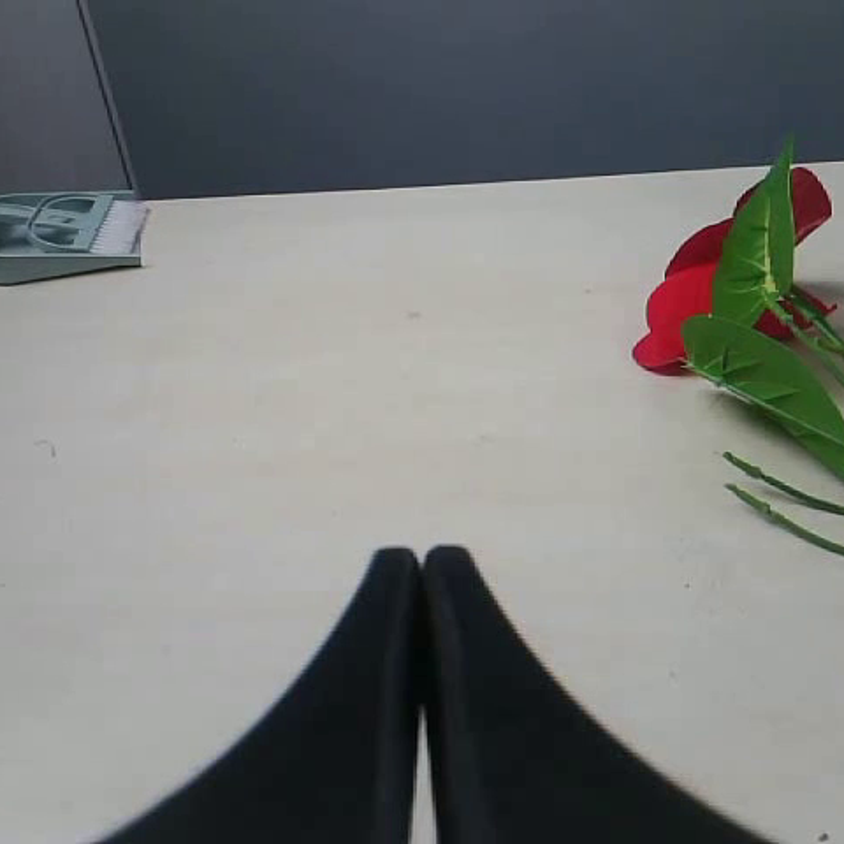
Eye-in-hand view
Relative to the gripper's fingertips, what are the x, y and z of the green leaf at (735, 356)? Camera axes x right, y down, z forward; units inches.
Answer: 5.6, -1.7, 10.4
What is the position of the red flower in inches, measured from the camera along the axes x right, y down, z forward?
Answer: 5.4, -1.7, 17.3
